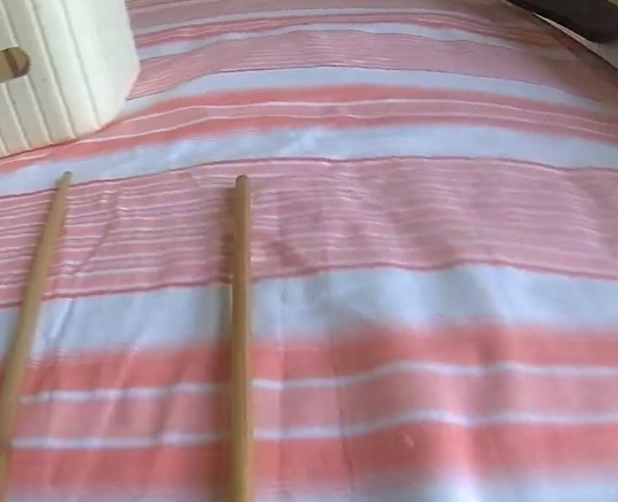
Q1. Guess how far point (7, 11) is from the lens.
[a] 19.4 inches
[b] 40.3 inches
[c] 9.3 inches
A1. c

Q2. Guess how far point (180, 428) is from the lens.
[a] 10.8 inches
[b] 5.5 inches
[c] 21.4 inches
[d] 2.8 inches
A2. b

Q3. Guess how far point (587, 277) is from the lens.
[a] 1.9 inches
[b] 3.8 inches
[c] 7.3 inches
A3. c

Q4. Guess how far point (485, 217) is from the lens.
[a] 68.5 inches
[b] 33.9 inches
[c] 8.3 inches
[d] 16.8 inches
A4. c

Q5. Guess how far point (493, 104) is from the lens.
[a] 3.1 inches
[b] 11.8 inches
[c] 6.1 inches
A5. b

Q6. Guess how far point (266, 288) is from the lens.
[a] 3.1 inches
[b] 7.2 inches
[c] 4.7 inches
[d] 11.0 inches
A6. b

